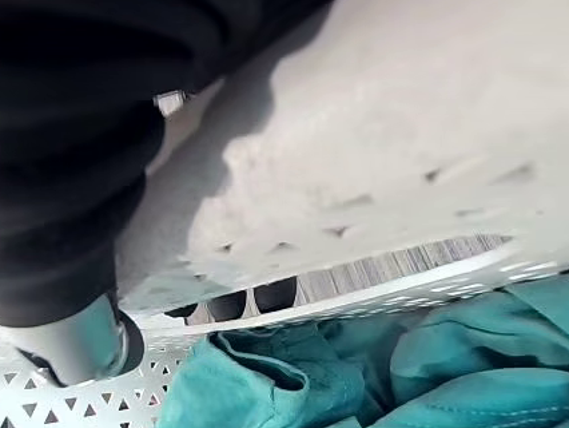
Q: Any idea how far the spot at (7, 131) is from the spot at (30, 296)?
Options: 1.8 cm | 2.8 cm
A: 2.8 cm
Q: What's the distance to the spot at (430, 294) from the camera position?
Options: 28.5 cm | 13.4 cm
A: 13.4 cm
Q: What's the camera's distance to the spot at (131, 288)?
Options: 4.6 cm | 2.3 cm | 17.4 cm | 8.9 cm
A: 8.9 cm
